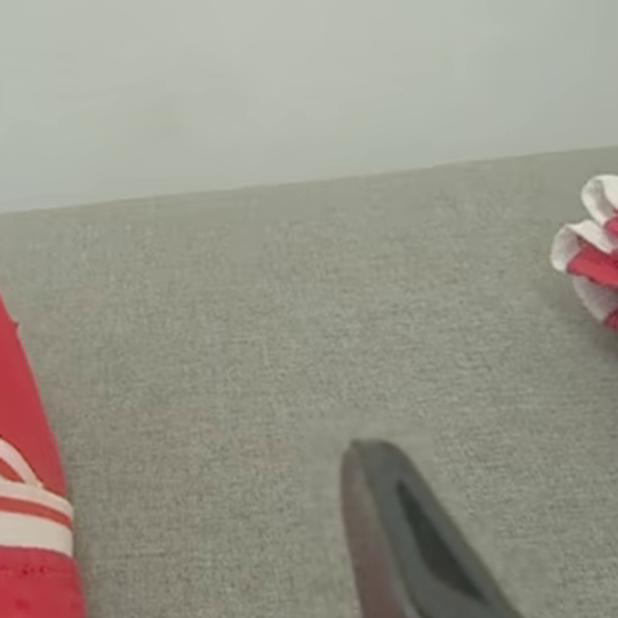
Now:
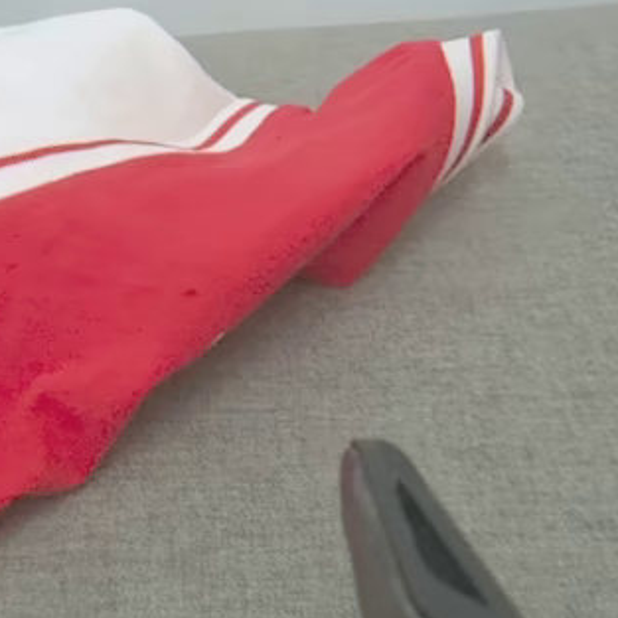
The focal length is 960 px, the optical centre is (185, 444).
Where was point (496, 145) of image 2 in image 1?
[368, 301]
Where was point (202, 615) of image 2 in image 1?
out of view
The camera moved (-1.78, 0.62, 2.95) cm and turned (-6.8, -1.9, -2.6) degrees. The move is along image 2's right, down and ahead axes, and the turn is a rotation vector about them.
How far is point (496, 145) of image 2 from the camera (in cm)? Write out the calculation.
Same point in image 1: (368, 301)
Lens distortion: small
With the camera's turn undone = (368, 301) rotated by (6.8, 1.9, 2.6) degrees = (415, 190)
Disparity in x = 415 − 496 = -81 px
Pixels from centre = 415 − 185 = 230 px
Depth = (focal length × move right − pixels from centre × move ahead) / disparity = (960 × (-1.78) − 230 × 2.95) / (-81) = (-1708.8 − 678.5) / (-81) = -2387.3 / (-81) = 29.5 cm
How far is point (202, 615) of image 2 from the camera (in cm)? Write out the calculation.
Same point in image 1: out of view, so can't triangulate
Estimated depth ≈ 18.1 cm
